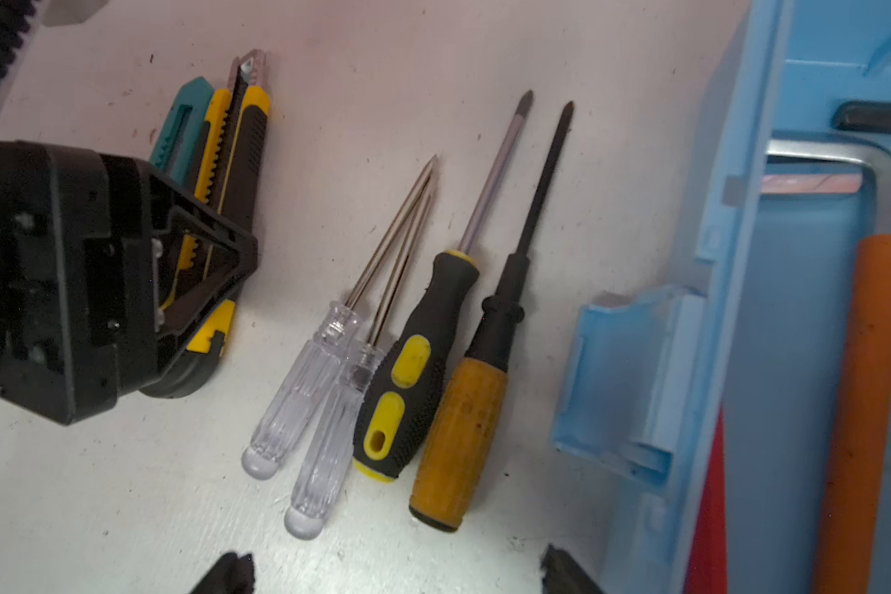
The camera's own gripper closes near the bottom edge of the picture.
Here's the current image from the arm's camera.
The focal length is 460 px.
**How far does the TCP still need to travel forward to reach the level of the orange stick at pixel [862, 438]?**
About 1.7 in.

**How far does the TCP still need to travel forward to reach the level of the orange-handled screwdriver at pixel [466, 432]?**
About 2.4 in.

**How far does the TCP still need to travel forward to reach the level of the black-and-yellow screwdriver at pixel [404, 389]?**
About 2.8 in.

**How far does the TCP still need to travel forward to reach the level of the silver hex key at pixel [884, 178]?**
About 3.5 in.

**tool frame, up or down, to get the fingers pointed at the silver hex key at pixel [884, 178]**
Up.

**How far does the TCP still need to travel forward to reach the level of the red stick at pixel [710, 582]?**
About 1.1 in.

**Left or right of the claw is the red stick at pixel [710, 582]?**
Right.

